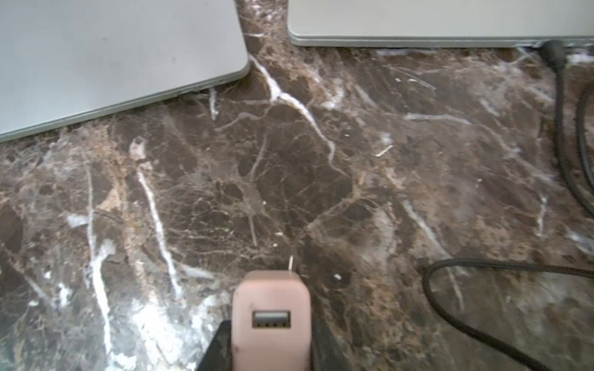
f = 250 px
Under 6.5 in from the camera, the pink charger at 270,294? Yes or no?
yes
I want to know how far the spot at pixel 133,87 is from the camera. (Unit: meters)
Roughly 0.160 m.
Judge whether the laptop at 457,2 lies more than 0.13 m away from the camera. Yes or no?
yes
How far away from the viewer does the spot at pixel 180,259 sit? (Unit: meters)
Around 0.140 m.
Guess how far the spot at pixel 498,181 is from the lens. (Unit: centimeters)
About 16.4 cm.
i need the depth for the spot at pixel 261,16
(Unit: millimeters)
198 mm or so.
